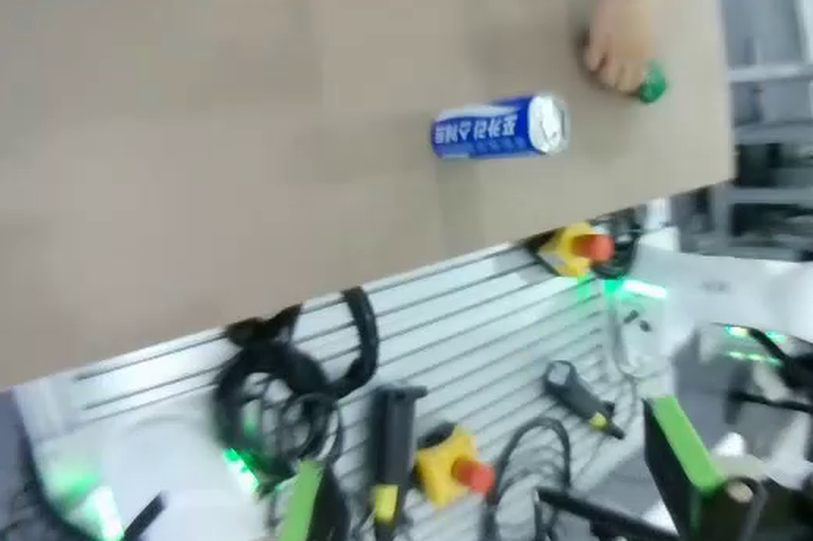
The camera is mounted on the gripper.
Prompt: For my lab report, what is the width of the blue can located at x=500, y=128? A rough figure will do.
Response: Roughly 2 inches.

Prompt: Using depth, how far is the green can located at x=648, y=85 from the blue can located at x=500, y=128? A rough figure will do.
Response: It's about 13 inches.

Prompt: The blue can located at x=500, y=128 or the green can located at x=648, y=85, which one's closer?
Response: The blue can, it seems.

